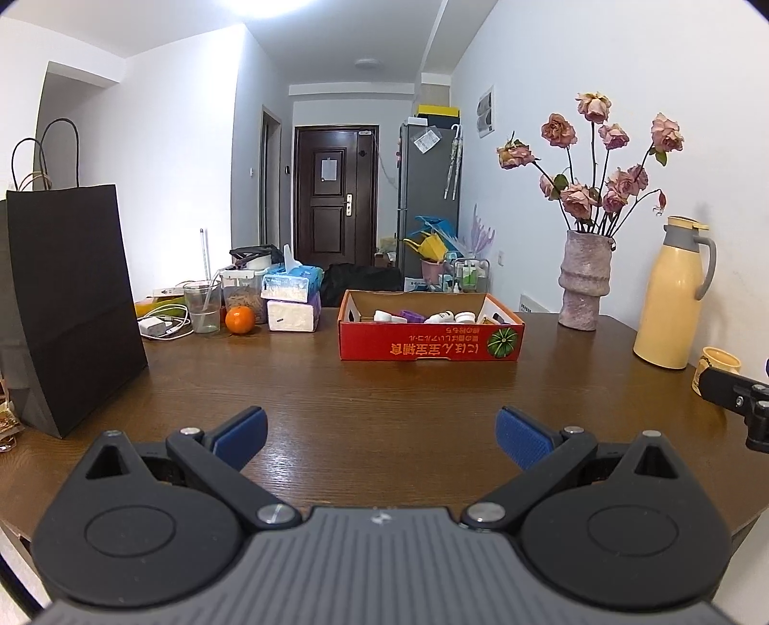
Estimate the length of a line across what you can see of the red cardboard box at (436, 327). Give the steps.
Actual size ~ 32.4 cm
Endpoints: (338, 325), (523, 329)
Size in the image = sqrt((523 - 338)**2 + (329 - 325)**2) = 185 px
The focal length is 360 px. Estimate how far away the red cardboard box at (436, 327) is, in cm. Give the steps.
Depth = focal length * actual size / size in the image = 360 * 32.4 / 185 = 63.0 cm
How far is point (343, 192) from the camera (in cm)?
471.9
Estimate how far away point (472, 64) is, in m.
2.43
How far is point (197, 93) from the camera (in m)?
2.32
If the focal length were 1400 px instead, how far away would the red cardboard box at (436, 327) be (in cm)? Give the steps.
Depth = focal length * actual size / size in the image = 1400 * 32.4 / 185 = 245.2 cm
